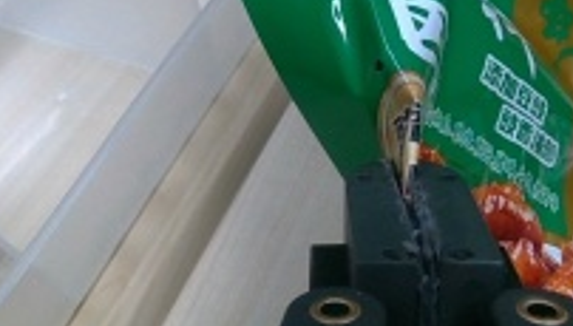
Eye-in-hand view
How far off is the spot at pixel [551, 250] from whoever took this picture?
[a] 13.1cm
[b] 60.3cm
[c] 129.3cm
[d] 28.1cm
[a] 13.1cm
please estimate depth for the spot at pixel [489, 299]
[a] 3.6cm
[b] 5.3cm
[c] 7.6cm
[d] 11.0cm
[c] 7.6cm
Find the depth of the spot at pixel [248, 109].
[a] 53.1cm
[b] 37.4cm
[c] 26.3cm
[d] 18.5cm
[c] 26.3cm
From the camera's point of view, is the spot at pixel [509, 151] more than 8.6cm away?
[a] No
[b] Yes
[b] Yes
